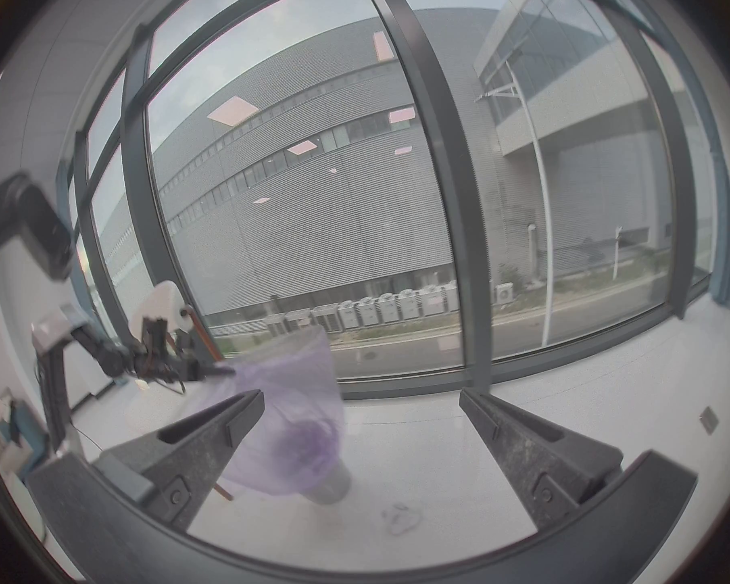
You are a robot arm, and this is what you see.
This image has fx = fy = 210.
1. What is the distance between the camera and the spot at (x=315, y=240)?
30.6 inches.
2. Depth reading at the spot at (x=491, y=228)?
25.6 inches.
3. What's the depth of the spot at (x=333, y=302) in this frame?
33.6 inches.
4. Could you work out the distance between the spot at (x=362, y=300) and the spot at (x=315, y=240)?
11.7 inches.
